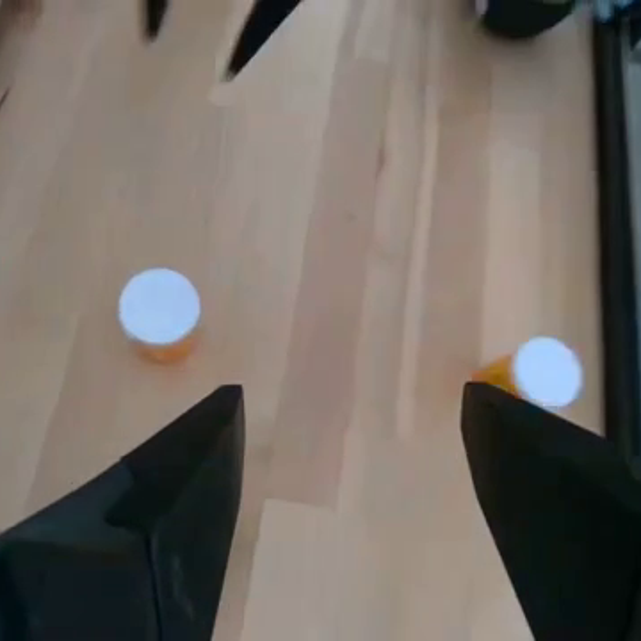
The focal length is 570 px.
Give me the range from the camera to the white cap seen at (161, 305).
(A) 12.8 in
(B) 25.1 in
(A) 12.8 in
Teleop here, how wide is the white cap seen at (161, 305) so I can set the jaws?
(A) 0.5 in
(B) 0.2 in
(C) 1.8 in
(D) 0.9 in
(C) 1.8 in
